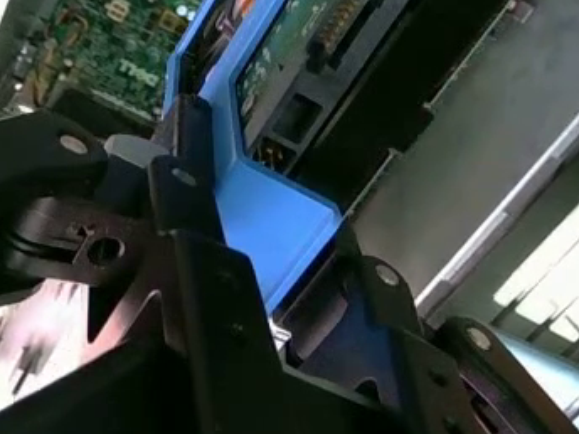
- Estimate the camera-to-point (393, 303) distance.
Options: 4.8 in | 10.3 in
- 4.8 in
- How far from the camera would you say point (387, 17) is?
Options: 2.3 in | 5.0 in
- 5.0 in
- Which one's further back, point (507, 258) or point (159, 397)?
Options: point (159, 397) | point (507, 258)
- point (507, 258)
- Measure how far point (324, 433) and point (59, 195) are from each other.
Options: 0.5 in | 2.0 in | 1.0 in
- 2.0 in
